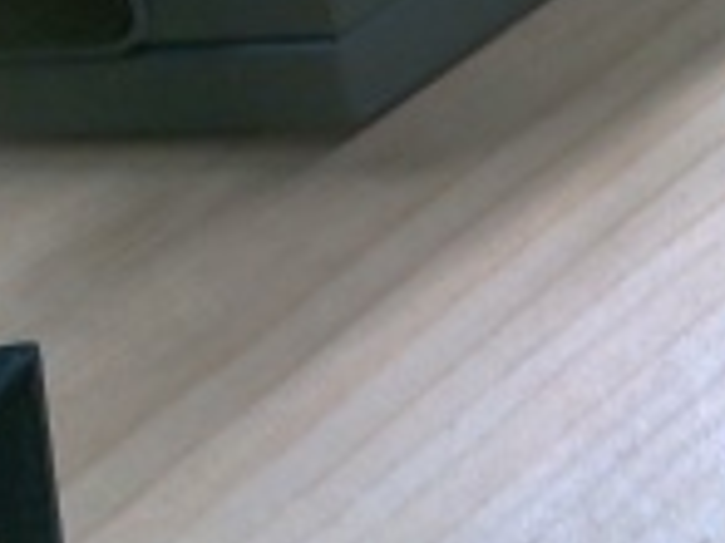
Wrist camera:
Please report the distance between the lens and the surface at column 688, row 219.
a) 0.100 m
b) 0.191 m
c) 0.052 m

b

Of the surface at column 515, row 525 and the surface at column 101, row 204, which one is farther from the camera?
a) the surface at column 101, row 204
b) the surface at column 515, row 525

a

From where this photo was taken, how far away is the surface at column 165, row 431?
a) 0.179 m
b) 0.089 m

a

